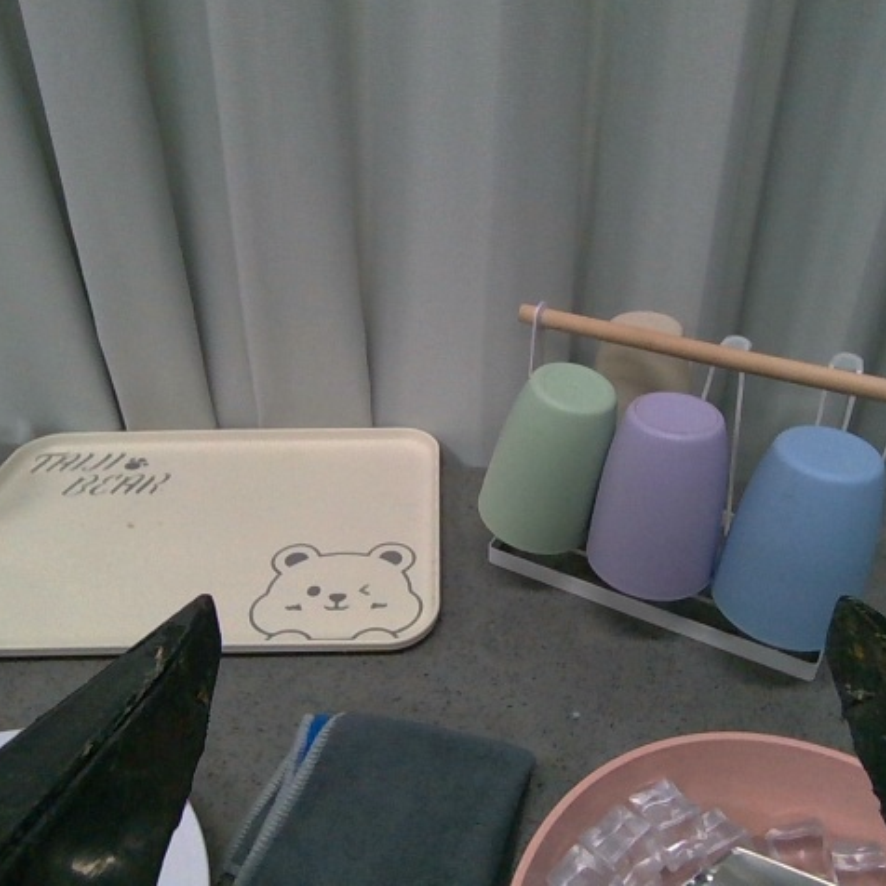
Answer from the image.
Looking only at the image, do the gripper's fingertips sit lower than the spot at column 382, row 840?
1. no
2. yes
1
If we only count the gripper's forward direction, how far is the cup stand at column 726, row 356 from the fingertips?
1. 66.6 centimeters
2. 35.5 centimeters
2
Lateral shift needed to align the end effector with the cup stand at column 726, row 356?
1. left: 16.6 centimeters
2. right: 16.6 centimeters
2
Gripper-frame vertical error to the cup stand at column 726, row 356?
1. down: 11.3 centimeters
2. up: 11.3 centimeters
1
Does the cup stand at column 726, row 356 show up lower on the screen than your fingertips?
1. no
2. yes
1
